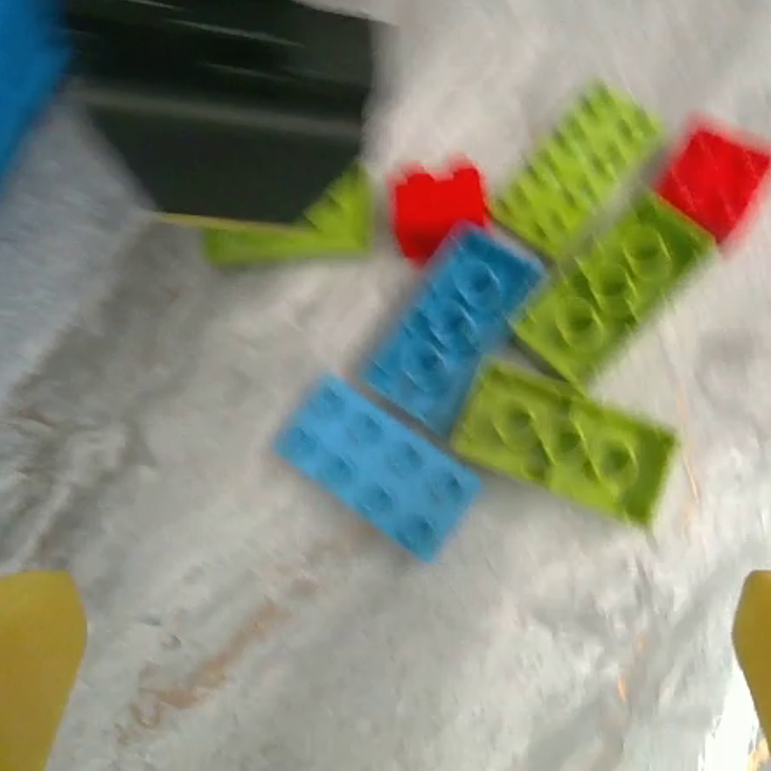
How far must the jaws travel forward to reach the level of the light blue brick at 377,464?
About 5 inches
